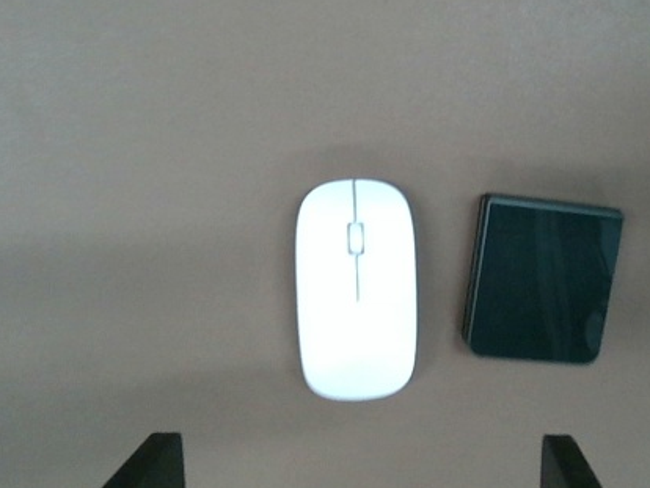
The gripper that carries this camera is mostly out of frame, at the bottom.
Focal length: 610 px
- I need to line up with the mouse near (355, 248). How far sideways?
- Left by 1.1 centimeters.
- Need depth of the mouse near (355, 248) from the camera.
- 28.6 centimeters.
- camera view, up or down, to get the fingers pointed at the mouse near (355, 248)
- Up.
